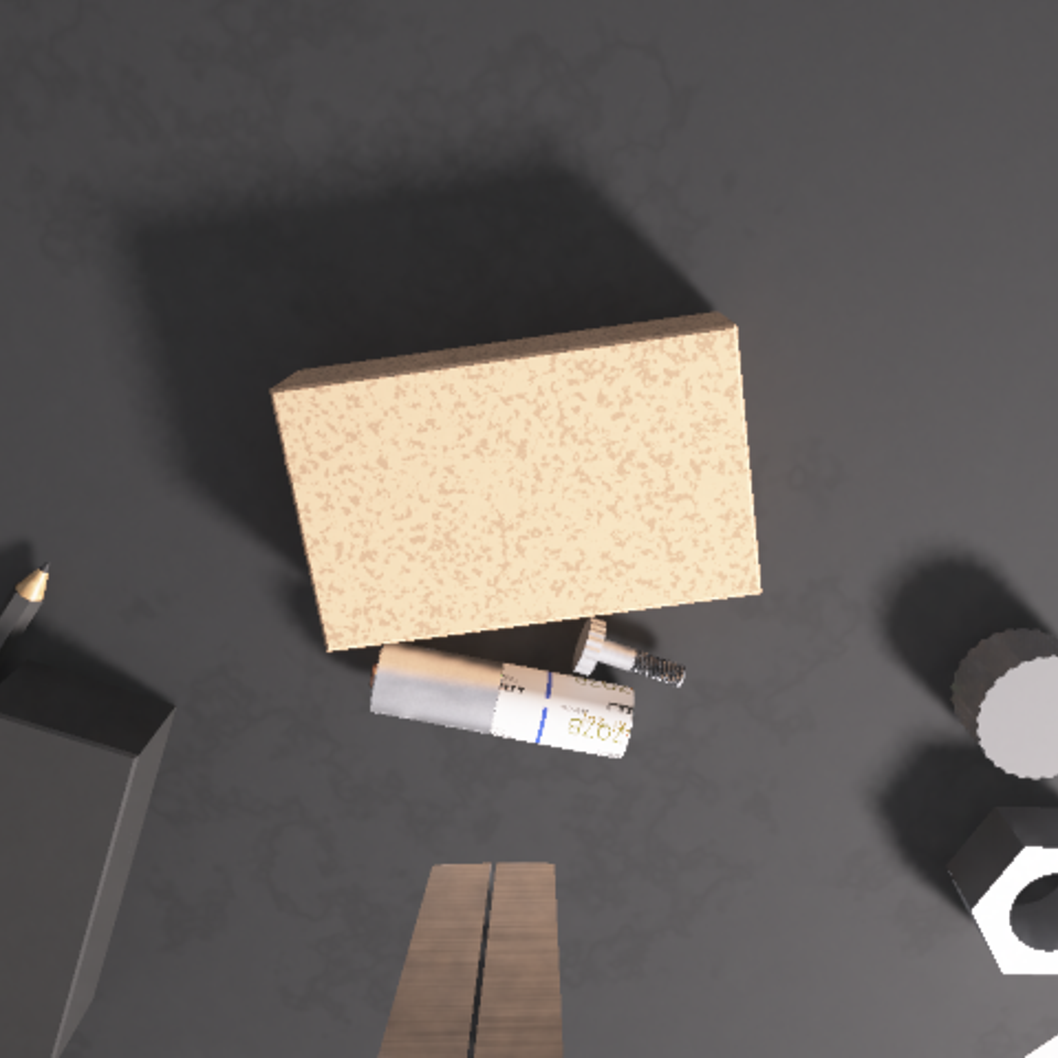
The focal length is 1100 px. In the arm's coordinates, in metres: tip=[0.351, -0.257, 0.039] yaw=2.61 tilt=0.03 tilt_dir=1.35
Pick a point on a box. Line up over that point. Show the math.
Box: at (523, 481)
Going straight down, the gripper lands at: (524, 553)
Gap right in the picture ≈ 0.001 m
Gap up in the picture ≈ 0.017 m
Picture right, in the arm's axes = (cos(yaw), sin(yaw)) = (cos(2.61), sin(2.61)) = (-0.862, 0.507)
Picture up, in the arm's axes = (-sin(yaw), cos(yaw)) = (-0.507, -0.862)
Move = gap right × picture right + gap up × picture up = 0.001 × (-0.862, 0.507) + 0.017 × (-0.507, -0.862) = (-0.009, -0.014) m
Goal = tip + move = (0.351, -0.257) + (-0.009, -0.014) = (0.342, -0.271) m
Length of the move = √((-0.009)² + (-0.014)²) = 0.017 m
Already lined up (within 0.02 m)? 0.017 < 0.02, so yes
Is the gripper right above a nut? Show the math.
Nut: at (1054, 918)
Going straight down, the gripper lands at: (524, 553)
Gap right in the picture ≈ 0.143 m
Gap up in the picture ≈ -0.114 m
Picture right, in the arm's axes = (cos(yaw), sin(yaw)) = (cos(2.61), sin(2.61)) = (-0.862, 0.507)
Picture up, in the arm's axes = (-sin(yaw), cos(yaw)) = (-0.507, -0.862)
Move = gap right × picture right + gap up × picture up = 0.143 × (-0.862, 0.507) + (-0.114) × (-0.507, -0.862) = (-0.065, 0.171) m
Goal = tip + move = (0.351, -0.257) + (-0.065, 0.171) = (0.286, -0.086) m
Length of the move = √((-0.065)² + 0.171²) = 0.183 m
Lined up (within 0.02 m)? 0.183 ≥ 0.02, so no
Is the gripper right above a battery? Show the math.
Battery: at (501, 699)
Going straight down, the gripper lands at: (524, 553)
Gap right in the picture ≈ -0.007 m
Gap up in the picture ≈ -0.041 m
Picture right, in the arm's axes = (cos(yaw), sin(yaw)) = (cos(2.61), sin(2.61)) = (-0.862, 0.507)
Picture up, in the arm's axes = (-sin(yaw), cos(yaw)) = (-0.507, -0.862)
Move = gap right × picture right + gap up × picture up = -0.007 × (-0.862, 0.507) + (-0.041) × (-0.507, -0.862) = (0.027, 0.032) m
Goal = tip + move = (0.351, -0.257) + (0.027, 0.032) = (0.378, -0.225) m
Length of the move = √(0.027² + 0.032²) = 0.042 m
Lined up (within 0.02 m)? 0.042 ≥ 0.02, so no
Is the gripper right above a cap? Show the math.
Cap: at (1030, 704)
Going straight down, the gripper lands at: (524, 553)
Gap right in the picture ≈ 0.125 m
Gap up in the picture ≈ -0.045 m
Picture right, in the arm's axes = (cos(yaw), sin(yaw)) = (cos(2.61), sin(2.61)) = (-0.862, 0.507)
Picture up, in the arm's axes = (-sin(yaw), cos(yaw)) = (-0.507, -0.862)
Move = gap right × picture right + gap up × picture up = 0.125 × (-0.862, 0.507) + (-0.045) × (-0.507, -0.862) = (-0.085, 0.102) m
Goal = tip + move = (0.351, -0.257) + (-0.085, 0.102) = (0.266, -0.155) m
Length of the move = √((-0.085)² + 0.102²) = 0.133 m
Lined up (within 0.02 m)? 0.133 ≥ 0.02, so no
